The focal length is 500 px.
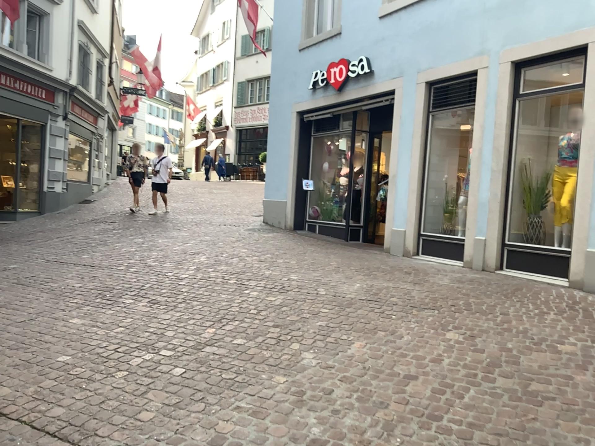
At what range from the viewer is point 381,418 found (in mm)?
2629

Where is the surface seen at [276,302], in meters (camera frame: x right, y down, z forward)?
(-0.15, 0.76, 4.77)

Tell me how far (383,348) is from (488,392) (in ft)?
2.78

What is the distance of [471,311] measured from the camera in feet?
14.5

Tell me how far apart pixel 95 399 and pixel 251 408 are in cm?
94

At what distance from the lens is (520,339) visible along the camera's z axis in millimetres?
3715

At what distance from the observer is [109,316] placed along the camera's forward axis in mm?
4465

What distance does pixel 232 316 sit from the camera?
4.38 meters

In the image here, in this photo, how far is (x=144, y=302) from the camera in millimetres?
4863

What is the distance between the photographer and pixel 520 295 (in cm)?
492

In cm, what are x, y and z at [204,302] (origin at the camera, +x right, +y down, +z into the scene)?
(-85, 76, 481)

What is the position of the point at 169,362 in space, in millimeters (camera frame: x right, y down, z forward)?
(-849, 961, 3432)

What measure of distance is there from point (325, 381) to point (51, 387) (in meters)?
1.70

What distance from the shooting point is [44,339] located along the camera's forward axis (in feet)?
12.8

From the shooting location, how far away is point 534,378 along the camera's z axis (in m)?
3.07

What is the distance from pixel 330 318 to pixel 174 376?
1.54 meters
